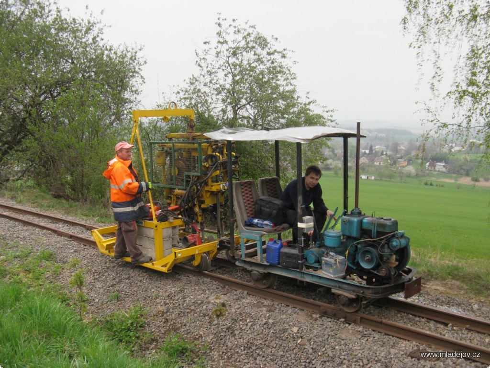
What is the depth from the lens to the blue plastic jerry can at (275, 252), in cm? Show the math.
Opposite edges: (276, 239), (271, 264)
Physical size across the view ~ 39.3 cm
Size in pixels = sqrt((276 - 271)**2 + (264 - 239)**2) = 25 px
Focal length ~ 380 px
Distance from the camera = focal length * physical size / size in pixels = 380 * 39.3 / 25 = 597.4 cm
